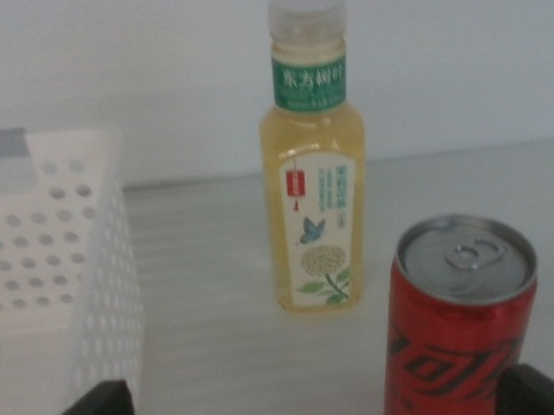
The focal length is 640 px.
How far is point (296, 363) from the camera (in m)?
0.406
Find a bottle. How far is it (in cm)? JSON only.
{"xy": [313, 128], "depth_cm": 35.0}
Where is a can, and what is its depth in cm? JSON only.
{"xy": [464, 276], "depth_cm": 24.5}
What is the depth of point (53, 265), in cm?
40.3
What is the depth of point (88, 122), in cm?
51.9
